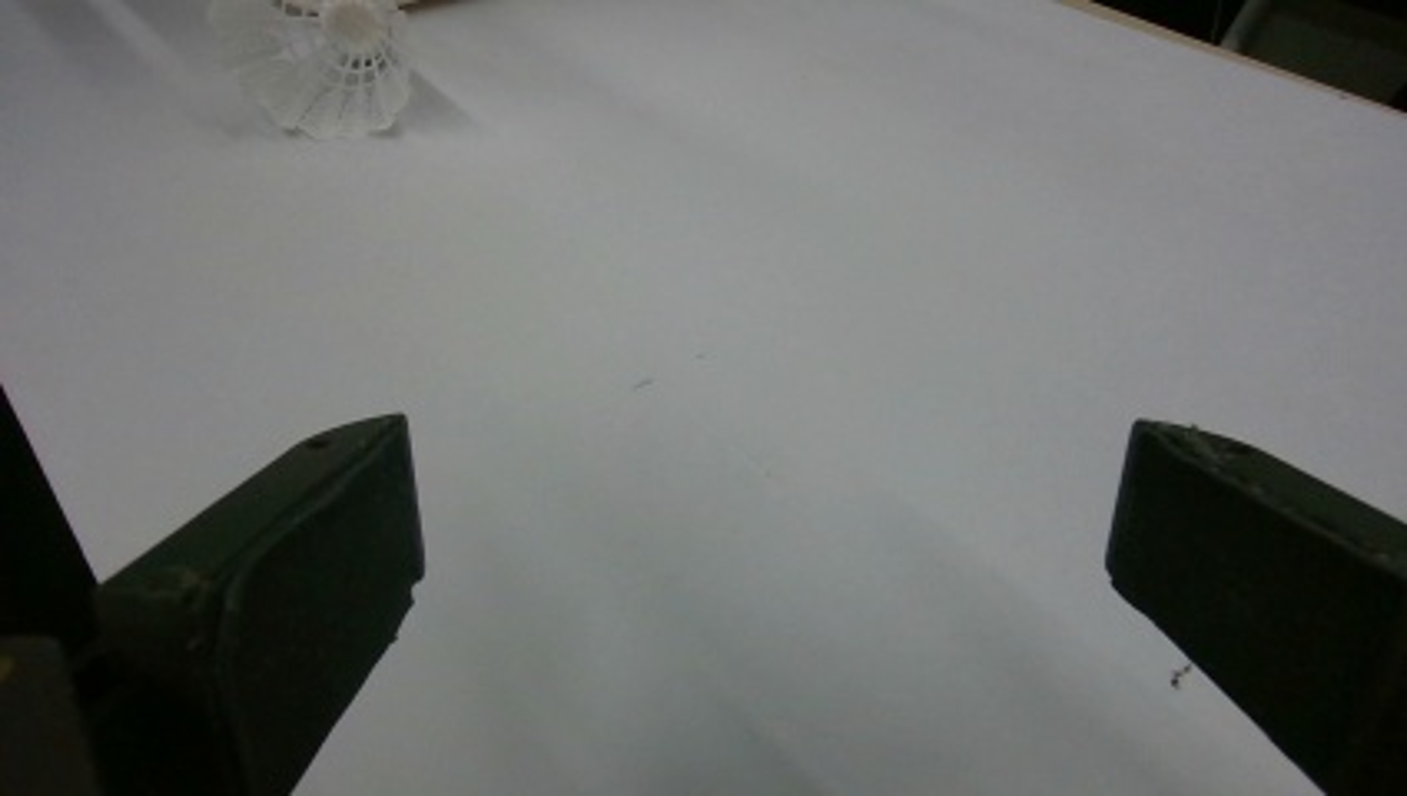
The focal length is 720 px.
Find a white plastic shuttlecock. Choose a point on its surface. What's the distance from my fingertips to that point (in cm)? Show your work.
Where the fingertips would meet: at (758, 452), depth ≈ 11.2 cm
White plastic shuttlecock: at (320, 61), depth ≈ 27.7 cm
Forward = object depth − fingertip depth = 27.7 − 11.2 = 16.5 cm
Right of the fingertips ≈ -15.7 cm
Down from the fingertips ≈ -14.0 cm
Straight-line distance = √(forward² + right² + down²) = √(16.5² + (-15.7)² + (-14.0)²) = 26.7 cm
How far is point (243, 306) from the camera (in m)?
0.198
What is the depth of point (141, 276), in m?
0.203
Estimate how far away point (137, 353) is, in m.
0.185
